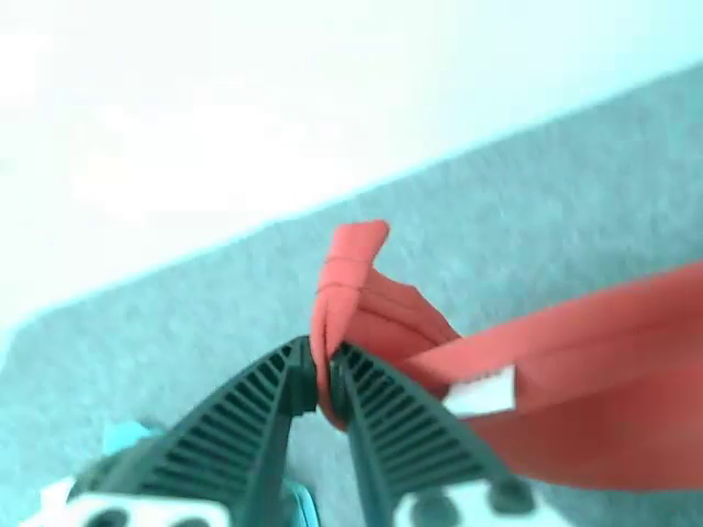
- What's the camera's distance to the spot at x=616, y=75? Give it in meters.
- Estimated at 0.479 m.
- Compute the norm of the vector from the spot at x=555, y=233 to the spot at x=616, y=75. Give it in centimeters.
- 18.2 cm
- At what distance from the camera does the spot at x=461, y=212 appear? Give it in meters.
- Maybe 0.474 m.
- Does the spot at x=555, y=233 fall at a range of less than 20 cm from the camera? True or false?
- false
